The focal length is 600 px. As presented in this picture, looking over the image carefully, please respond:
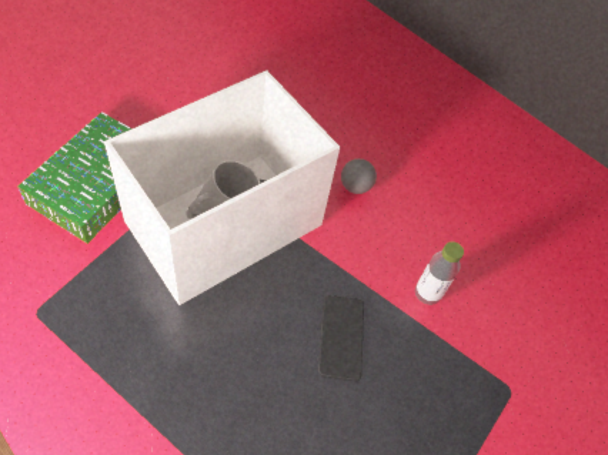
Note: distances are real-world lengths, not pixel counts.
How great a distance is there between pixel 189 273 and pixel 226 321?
0.114 metres

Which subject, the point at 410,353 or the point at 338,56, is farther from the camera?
the point at 338,56

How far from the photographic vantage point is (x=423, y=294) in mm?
1033

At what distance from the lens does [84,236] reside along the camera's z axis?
101.8 cm

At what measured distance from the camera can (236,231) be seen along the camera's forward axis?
0.927 metres

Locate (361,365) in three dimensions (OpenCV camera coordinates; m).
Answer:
(0.091, 0.219, 0.969)

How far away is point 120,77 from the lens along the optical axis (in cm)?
127.1

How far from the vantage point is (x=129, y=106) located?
1228 mm

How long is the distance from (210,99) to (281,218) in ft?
0.747

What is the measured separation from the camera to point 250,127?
1.092m

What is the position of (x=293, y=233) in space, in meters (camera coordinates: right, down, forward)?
(-0.019, 0.010, 1.064)

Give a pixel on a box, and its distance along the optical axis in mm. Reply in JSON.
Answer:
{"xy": [77, 181], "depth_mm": 1042}

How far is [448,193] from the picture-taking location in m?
1.187

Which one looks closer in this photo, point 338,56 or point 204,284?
point 204,284

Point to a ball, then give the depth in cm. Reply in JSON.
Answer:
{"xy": [358, 176], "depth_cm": 111.2}

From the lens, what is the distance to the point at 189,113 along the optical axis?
0.956 meters

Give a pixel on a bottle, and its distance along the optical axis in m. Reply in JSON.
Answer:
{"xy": [440, 274], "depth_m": 0.967}

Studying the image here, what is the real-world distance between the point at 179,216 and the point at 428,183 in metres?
0.488

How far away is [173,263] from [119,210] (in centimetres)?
26.3
